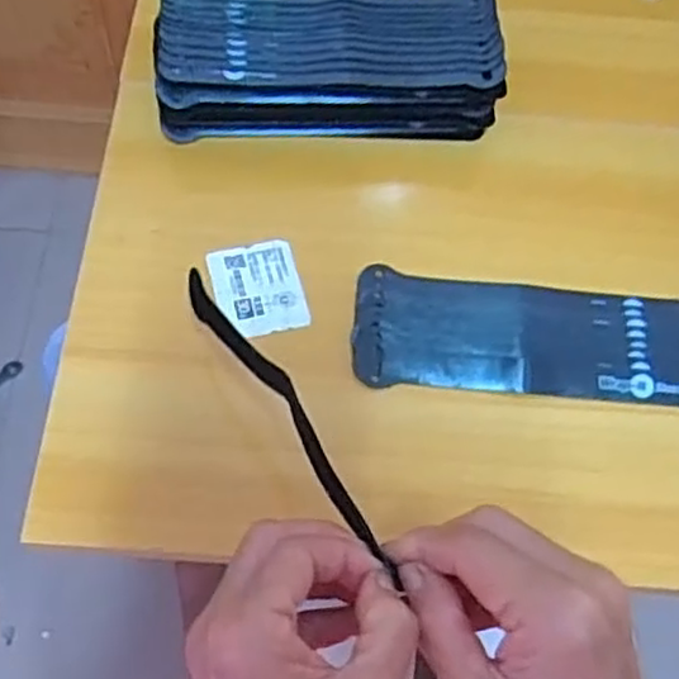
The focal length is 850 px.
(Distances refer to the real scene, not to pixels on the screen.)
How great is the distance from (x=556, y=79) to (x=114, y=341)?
0.38 m

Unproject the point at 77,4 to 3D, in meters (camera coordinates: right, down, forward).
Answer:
(-0.266, -0.340, 0.868)

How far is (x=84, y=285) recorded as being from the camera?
474mm

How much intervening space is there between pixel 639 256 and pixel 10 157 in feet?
2.89

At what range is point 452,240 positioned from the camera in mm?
512

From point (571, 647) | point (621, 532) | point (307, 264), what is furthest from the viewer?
point (307, 264)

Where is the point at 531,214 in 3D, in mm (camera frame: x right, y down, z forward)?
(117, -76, 526)

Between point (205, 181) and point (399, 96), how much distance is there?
0.416 feet

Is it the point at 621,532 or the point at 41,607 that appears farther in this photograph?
the point at 41,607

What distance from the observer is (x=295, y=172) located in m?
0.52

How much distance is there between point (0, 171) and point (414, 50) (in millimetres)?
801

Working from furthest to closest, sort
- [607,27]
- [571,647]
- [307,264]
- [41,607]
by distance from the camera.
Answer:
1. [41,607]
2. [607,27]
3. [307,264]
4. [571,647]

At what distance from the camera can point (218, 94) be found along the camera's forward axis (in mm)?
494

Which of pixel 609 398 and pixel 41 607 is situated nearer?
pixel 609 398

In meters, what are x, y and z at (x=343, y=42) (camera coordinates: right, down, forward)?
(0.002, -0.177, 0.514)

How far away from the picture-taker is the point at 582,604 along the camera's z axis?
10.04 inches

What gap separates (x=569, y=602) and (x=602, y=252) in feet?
0.99

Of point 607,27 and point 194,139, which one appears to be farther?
point 607,27

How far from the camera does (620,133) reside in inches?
22.32

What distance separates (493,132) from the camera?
554 millimetres

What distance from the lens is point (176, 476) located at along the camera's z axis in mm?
435

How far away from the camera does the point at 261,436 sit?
452mm

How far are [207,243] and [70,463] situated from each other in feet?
0.49
